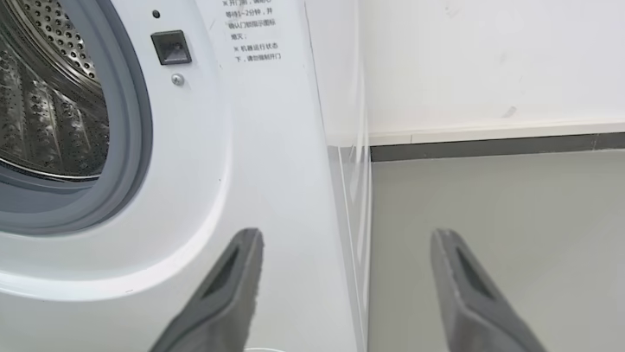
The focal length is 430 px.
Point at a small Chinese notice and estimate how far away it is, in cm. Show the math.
Position in the image: (246, 2)
Edge pixels: (225, 26), (275, 15)
Size in pixels = sqrt((275 - 225)**2 + (26 - 15)**2) = 51 px
True size ~ 3.2 cm
Depth = focal length * true size / size in pixels = 430 * 3.2 / 51 = 27.0 cm
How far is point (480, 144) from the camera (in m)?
0.958
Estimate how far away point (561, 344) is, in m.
0.602
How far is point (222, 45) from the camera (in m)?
0.267
